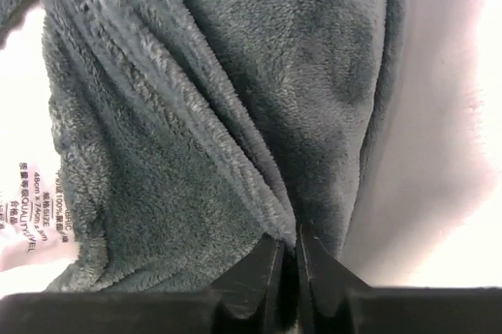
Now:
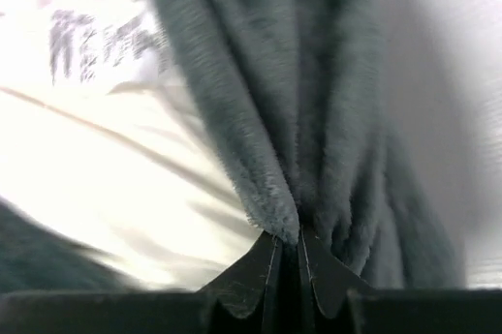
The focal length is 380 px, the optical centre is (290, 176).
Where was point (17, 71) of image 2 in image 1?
out of view
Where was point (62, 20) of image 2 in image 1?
out of view
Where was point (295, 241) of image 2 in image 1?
on the gripper
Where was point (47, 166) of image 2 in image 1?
out of view
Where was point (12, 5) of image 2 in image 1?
out of view
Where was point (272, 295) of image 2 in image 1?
on the gripper
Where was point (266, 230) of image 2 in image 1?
on the gripper
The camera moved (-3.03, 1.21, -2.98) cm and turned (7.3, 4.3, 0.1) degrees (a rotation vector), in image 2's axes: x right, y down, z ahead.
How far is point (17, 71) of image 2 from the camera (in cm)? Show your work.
Match in image 1: out of view, so can't triangulate
Depth by eye ~ 17.2 cm
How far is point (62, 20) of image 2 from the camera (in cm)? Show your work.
Match in image 1: out of view, so can't triangulate
Depth by eye ~ 16.5 cm
